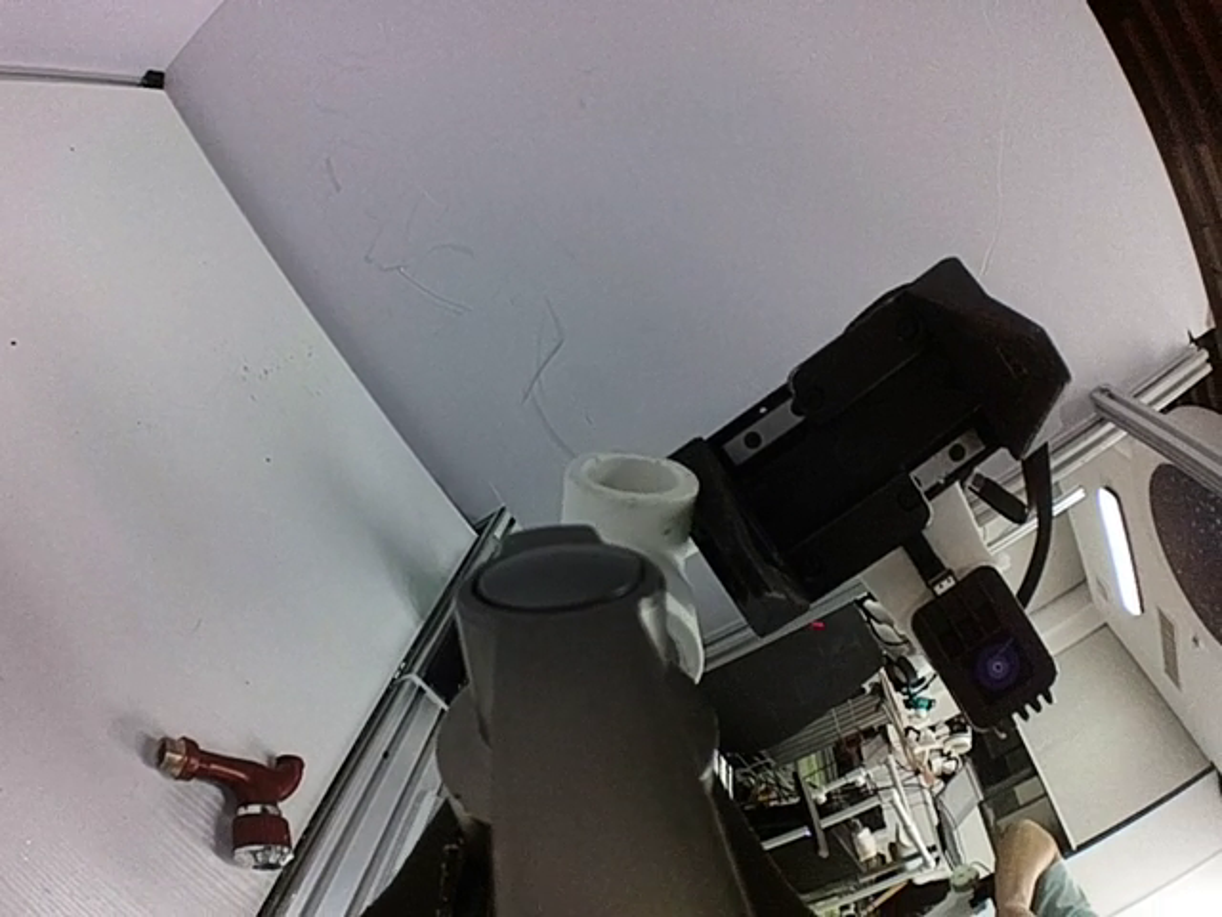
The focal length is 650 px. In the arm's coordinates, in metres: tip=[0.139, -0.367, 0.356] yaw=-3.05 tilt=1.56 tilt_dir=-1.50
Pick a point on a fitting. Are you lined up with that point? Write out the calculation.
Fitting: at (256, 784)
Going straight down, the gripper lands at: (48, 911)
Offset right in the image ≈ 0.074 m
Offset up in the image ≈ 0.142 m
Image right, in the arm's axes = (cos(yaw), sin(yaw)) = (cos(-3.05), sin(-3.05)) = (-0.996, -0.091)
Image up, in the arm's axes = (-sin(yaw), cos(yaw)) = (0.091, -0.996)
Move = offset right · image right + offset up · image up = 0.074 · (-0.996, -0.091) + 0.142 · (0.091, -0.996) = (-0.061, -0.148) m
New position = tip + move = (0.139, -0.367) + (-0.061, -0.148) = (0.078, -0.515) m
Length of the move = √((-0.061)² + (-0.148)²) = 0.160 m
Lined up (within 0.02 m)? 0.160 ≥ 0.02, so no
